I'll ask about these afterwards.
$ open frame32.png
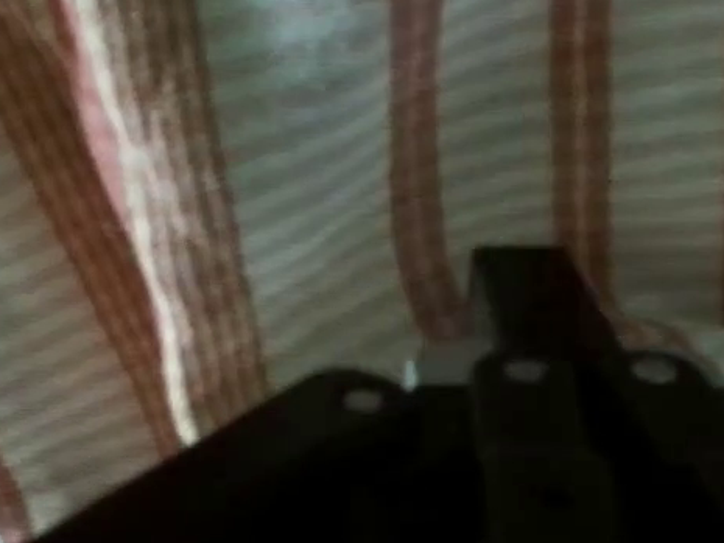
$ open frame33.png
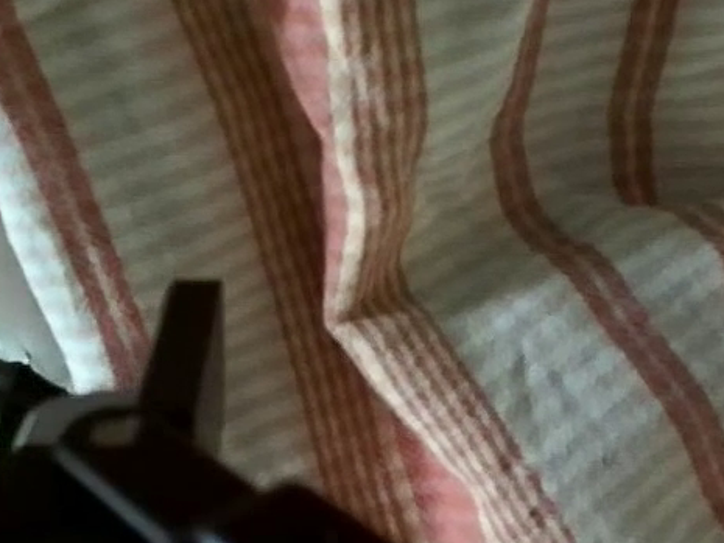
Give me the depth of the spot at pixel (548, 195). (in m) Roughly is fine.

0.26 metres.

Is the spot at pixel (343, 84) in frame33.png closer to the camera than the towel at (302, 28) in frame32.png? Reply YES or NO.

NO.

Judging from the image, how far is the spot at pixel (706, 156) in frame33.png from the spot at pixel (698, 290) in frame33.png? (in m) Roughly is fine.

0.04 metres.

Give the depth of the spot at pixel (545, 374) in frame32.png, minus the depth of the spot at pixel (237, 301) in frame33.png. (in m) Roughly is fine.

-0.11 metres.

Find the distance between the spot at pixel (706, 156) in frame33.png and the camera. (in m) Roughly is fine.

0.26 metres.

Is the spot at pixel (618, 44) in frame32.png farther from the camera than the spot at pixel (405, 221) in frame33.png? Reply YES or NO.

NO.

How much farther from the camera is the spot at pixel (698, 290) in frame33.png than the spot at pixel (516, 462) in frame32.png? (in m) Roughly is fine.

0.13 metres.

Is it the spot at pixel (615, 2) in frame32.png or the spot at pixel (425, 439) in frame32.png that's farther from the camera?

The spot at pixel (615, 2) in frame32.png.

